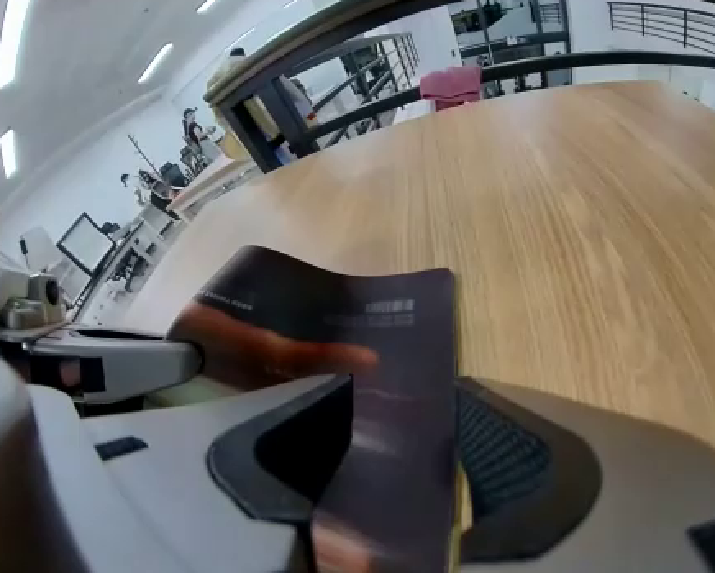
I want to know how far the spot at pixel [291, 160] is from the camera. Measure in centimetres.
75.3cm
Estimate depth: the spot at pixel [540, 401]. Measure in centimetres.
6.8cm
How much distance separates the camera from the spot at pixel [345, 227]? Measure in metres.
0.267m
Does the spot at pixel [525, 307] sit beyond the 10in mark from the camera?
no
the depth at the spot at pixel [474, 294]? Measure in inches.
6.0in
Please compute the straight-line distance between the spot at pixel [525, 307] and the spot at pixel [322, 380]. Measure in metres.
0.123m
